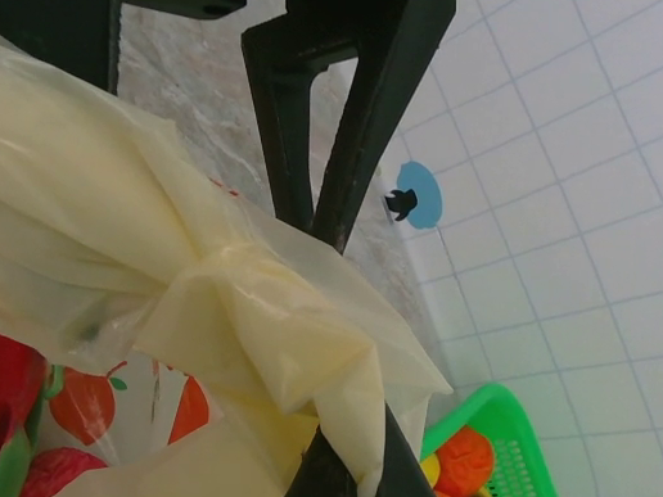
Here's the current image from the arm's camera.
depth reading for the knot near column 240, row 302: 8.5 centimetres.
depth reading for point column 612, row 209: 51.0 centimetres.
depth reading for point column 283, row 71: 14.1 centimetres.
depth reading for point column 247, row 315: 8.5 centimetres.
